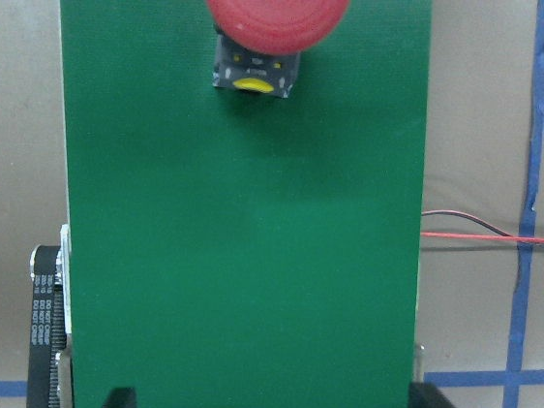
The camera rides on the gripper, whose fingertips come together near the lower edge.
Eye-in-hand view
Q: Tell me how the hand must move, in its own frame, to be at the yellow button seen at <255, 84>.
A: 0.5 cm left, 11.2 cm up, 1.5 cm forward
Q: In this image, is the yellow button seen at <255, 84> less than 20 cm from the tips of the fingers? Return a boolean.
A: True
